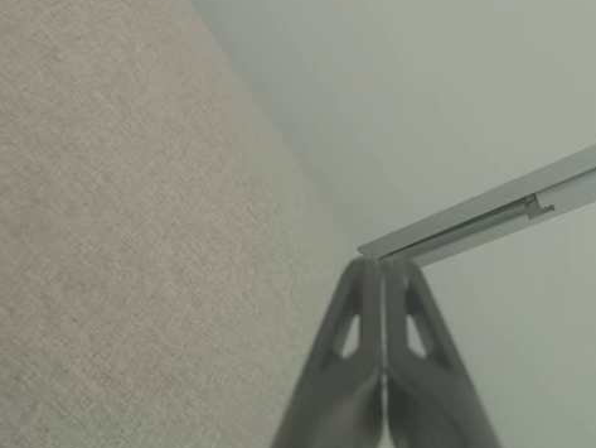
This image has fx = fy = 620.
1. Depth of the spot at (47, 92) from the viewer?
Looks like 25.5 centimetres.
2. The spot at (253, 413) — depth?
I'd estimate 27.5 centimetres.
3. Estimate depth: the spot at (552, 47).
Maybe 65.1 centimetres.
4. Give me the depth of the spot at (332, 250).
Roughly 43.8 centimetres from the viewpoint.
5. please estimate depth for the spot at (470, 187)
That's 75.8 centimetres.
